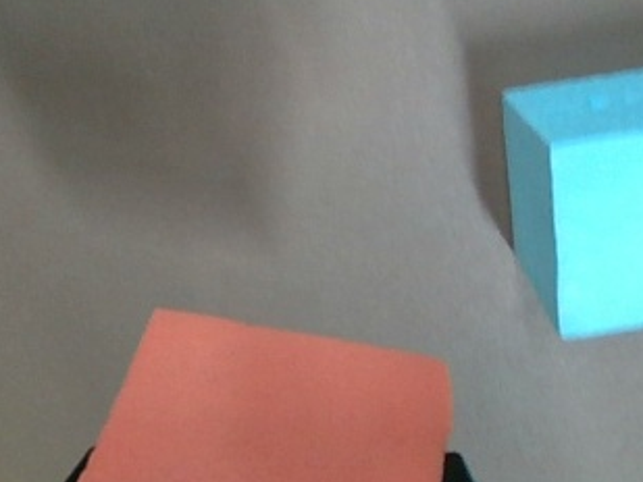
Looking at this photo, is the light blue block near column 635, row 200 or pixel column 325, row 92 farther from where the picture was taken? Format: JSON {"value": "pixel column 325, row 92"}
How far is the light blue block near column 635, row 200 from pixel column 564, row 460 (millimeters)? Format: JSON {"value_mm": 149}
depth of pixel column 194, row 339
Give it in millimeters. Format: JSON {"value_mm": 158}
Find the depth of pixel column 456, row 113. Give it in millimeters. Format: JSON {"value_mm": 269}
